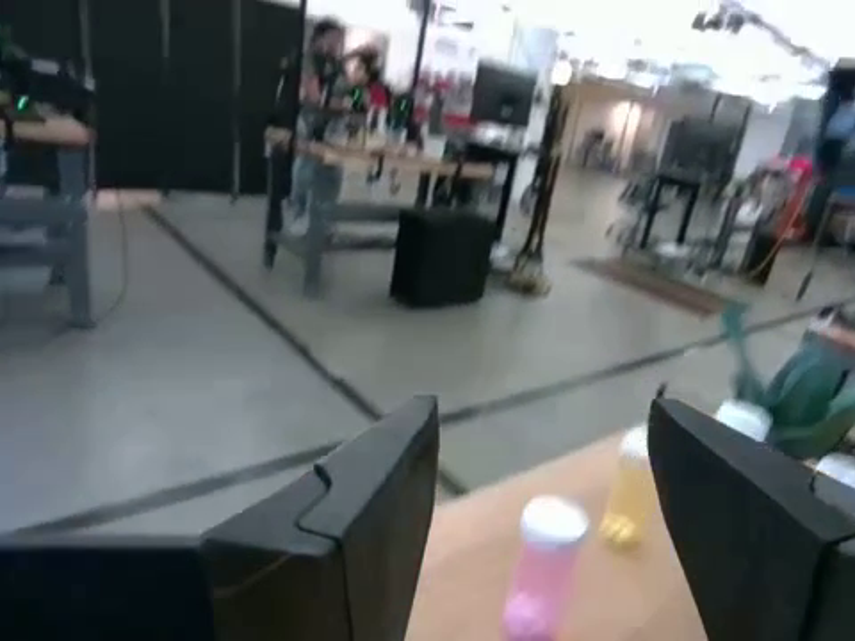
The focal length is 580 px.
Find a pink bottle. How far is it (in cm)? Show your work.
Position in the image: (556, 522)
Opposite edges: (518, 565), (570, 575)
Size in the image = √((570 - 518)² + (575 - 565)²) = 53 px
Real size ≈ 2.2 cm
Depth = focal length × real size / size in the image = 580 × 2.2 / 53 = 24.1 cm
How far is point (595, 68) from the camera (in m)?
5.153
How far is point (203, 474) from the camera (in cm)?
178.3
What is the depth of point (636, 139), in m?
5.432
